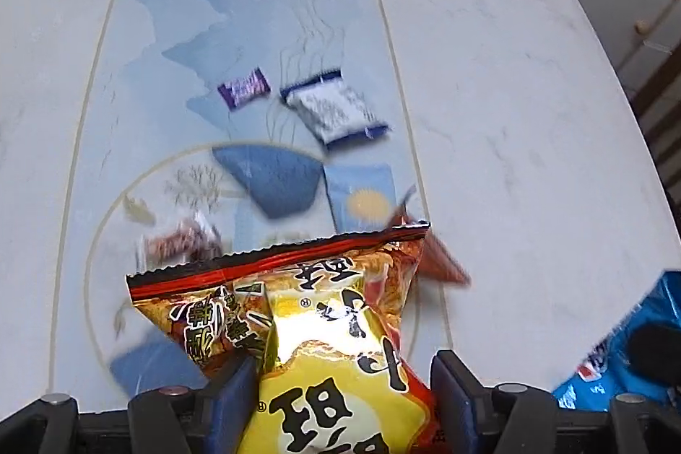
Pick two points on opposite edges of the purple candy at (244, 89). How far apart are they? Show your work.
Actual size ~ 4.2 cm
Edge pixels: (223, 99), (266, 80)
Size in pixels = sqrt((266 - 223)**2 + (99 - 80)**2) = 47 px
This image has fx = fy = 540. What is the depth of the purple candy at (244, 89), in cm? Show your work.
Depth = focal length * actual size / size in pixels = 540 * 4.2 / 47 = 48.3 cm
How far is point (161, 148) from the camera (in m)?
0.422
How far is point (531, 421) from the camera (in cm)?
8.7
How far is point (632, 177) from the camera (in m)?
0.541
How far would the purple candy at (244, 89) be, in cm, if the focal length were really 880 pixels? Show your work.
Depth = focal length * actual size / size in pixels = 880 * 4.2 / 47 = 78.6 cm
